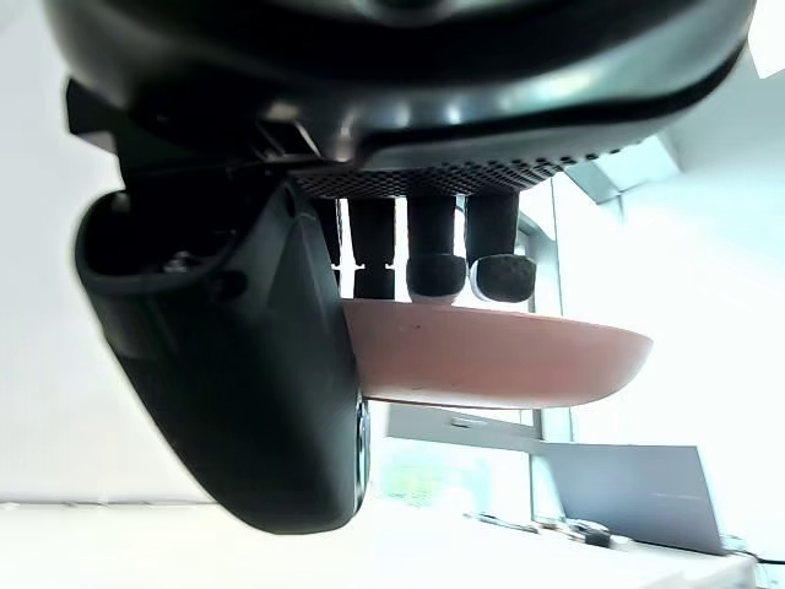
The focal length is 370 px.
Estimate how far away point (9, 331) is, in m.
0.50
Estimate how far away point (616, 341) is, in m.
0.10
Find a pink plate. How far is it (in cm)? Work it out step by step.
Pixel: (423, 355)
Endpoints: (490, 408), (498, 312)
Apparent size = √((498 − 490)² + (408 − 312)²) = 96 px
Physical size ≈ 2.5 cm
Distance from the camera = focal length × physical size ÷ apparent size = 370 × 2.5 ÷ 96 = 9.6 cm
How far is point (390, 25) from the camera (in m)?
0.04
